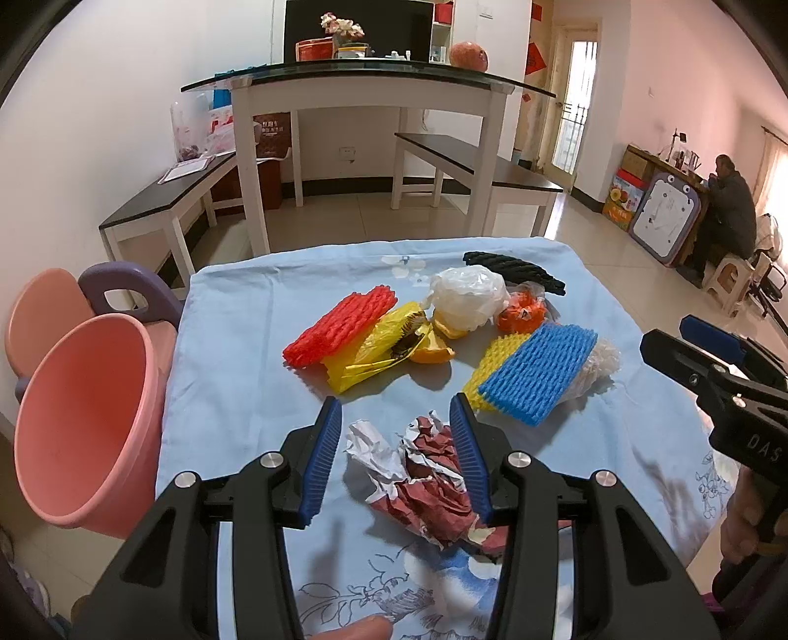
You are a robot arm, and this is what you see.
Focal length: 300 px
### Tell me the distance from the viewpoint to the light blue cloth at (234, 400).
20.3 cm from the camera.

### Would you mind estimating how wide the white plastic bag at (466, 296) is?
Around 5.9 cm across.

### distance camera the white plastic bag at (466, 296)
It's roughly 23.6 cm from the lens.

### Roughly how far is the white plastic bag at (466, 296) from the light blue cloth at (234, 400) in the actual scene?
About 20.0 cm.

